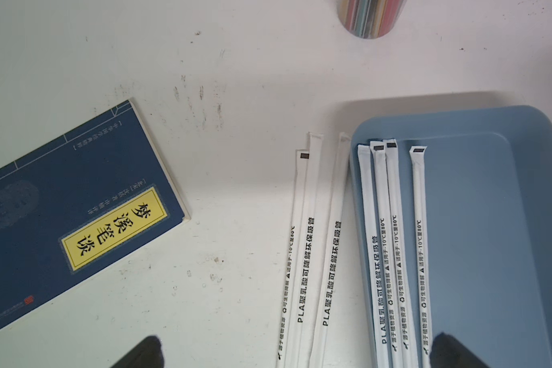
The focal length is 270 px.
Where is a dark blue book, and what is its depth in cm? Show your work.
Location: (60, 213)
Opposite edges: (26, 154), (91, 276)
Size in pixels = sqrt((91 - 26)^2 + (276 - 154)^2) = 138 px
Real size: about 13.2 cm
Depth = focal length * real size / size in pixels = 270 * 13.2 / 138 = 25.8 cm
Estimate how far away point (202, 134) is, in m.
0.273
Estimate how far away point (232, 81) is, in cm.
28.2
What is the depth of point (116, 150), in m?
0.260
